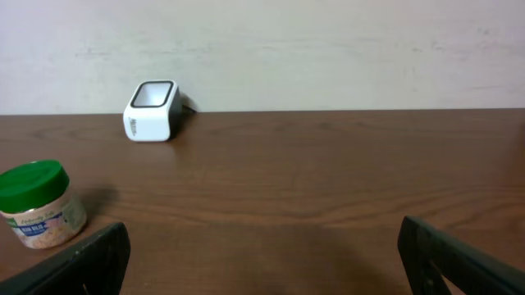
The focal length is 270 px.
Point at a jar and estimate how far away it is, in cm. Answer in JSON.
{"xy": [43, 211], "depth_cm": 27.8}
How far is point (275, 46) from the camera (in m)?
0.54
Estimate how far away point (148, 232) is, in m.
0.32
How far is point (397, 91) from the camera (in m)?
0.56
